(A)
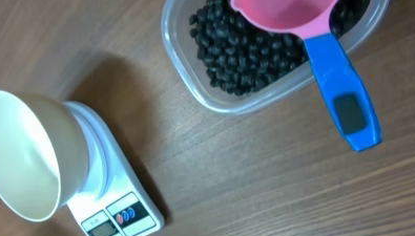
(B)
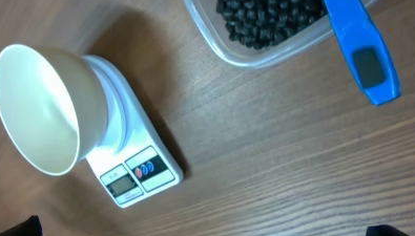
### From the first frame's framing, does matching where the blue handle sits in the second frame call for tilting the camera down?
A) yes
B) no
A)

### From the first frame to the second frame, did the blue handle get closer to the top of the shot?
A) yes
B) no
A)

